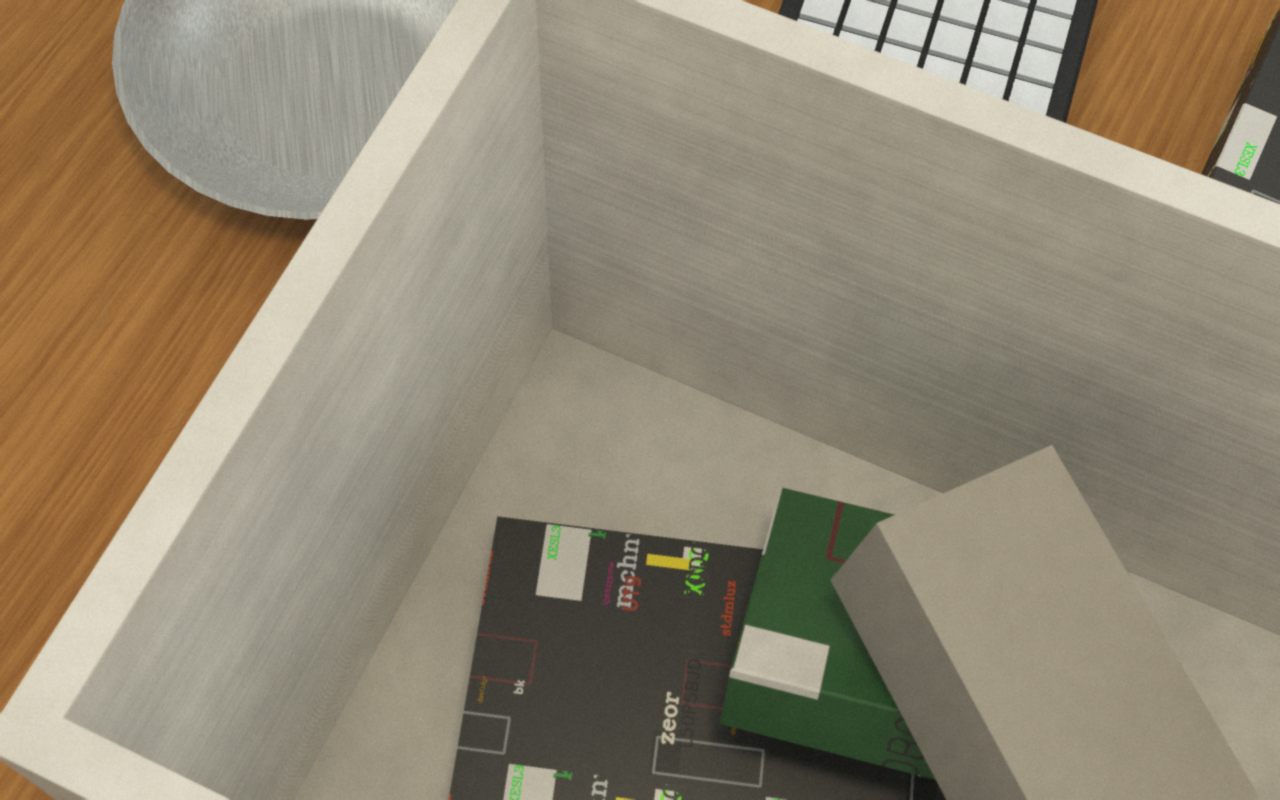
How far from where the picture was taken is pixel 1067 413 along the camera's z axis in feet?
1.77

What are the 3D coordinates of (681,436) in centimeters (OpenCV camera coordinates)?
(1.6, 1.4, 63.5)

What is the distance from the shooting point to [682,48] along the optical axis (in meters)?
0.46

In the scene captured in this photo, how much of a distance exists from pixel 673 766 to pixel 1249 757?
0.683 feet

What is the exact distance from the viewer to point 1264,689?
0.60 metres

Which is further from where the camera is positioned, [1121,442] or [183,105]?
[183,105]

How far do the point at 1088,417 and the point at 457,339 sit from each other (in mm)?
206

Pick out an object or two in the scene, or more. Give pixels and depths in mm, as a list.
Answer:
- bowl (266, 90): 698 mm

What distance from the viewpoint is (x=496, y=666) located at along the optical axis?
1.855ft

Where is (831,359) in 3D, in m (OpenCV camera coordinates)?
(0.067, -0.014, 0.576)

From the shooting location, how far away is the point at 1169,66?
2.361ft

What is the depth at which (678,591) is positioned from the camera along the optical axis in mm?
578

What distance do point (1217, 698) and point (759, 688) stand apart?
19.2cm

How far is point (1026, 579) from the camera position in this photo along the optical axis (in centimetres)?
45.9

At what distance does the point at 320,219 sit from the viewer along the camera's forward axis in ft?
1.38

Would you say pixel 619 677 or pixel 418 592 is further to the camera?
pixel 418 592

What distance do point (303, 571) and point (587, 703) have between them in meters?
0.12

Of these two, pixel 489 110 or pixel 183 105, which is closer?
pixel 489 110
